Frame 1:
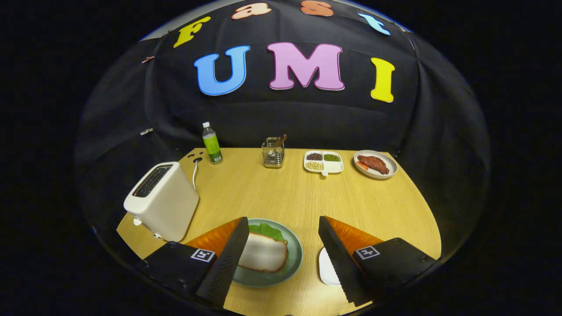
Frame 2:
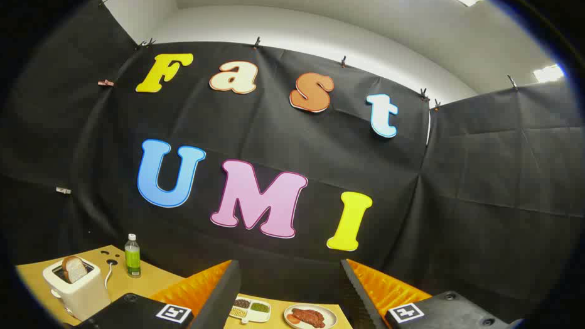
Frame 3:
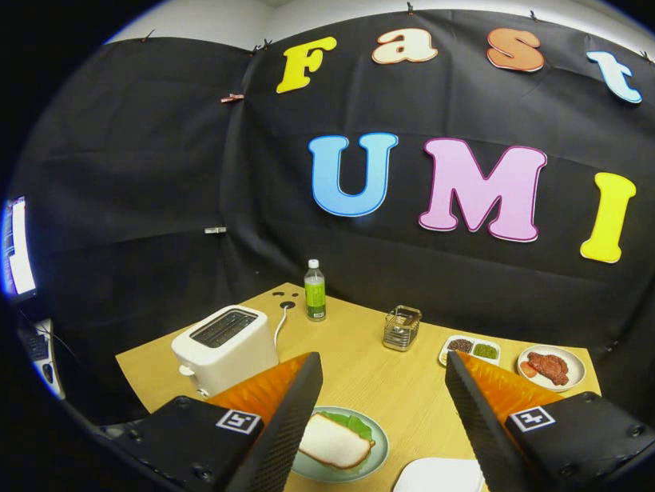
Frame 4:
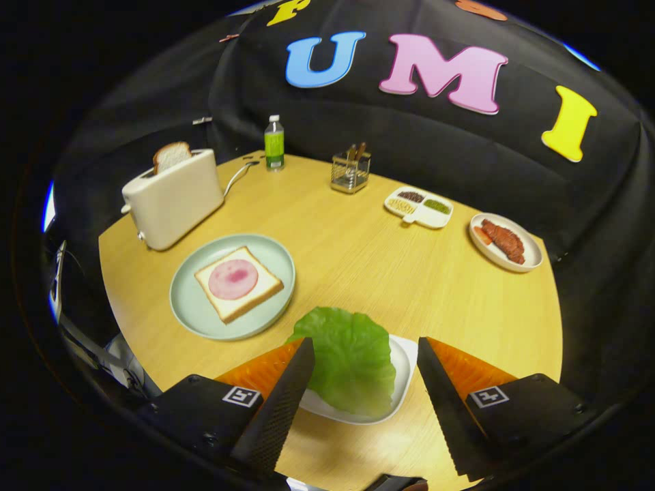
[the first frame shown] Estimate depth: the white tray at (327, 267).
About 21.1 cm.
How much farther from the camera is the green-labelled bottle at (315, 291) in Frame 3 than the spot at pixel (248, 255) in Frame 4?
40.8 cm.
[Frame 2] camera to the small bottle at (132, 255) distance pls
About 50.5 cm.
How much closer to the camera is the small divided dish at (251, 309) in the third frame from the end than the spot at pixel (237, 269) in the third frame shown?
67.1 cm.
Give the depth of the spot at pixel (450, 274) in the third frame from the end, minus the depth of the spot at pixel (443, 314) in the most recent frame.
28.0 cm.
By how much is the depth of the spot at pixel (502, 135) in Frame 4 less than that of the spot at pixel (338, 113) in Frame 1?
21.2 cm.
